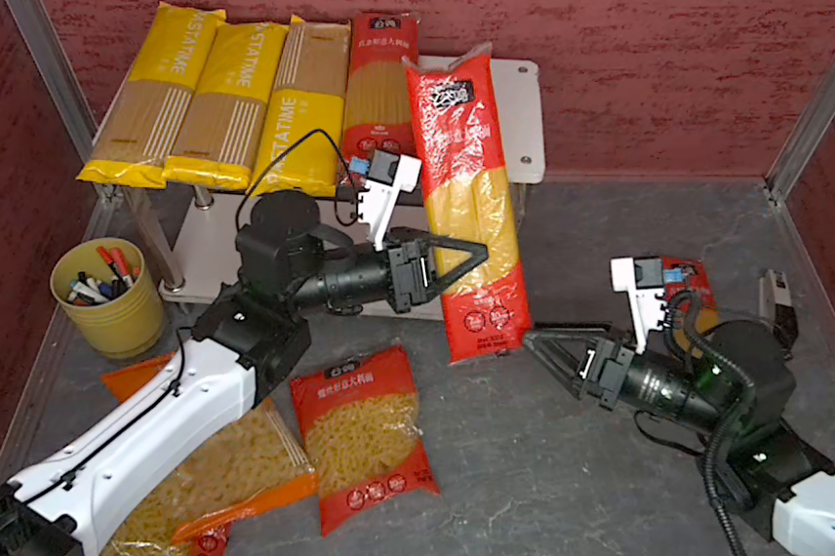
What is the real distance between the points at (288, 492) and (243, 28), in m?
0.578
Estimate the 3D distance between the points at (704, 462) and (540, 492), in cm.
32.9
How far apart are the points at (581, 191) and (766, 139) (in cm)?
32.3
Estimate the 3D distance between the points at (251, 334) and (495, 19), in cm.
63.7
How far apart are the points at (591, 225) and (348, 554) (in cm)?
65.0
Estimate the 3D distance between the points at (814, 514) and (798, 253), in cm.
77.2
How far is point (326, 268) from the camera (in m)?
0.632
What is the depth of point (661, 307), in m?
0.670
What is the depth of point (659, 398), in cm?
64.7
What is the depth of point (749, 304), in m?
1.077
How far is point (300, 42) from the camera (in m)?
0.858
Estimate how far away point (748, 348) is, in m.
0.584
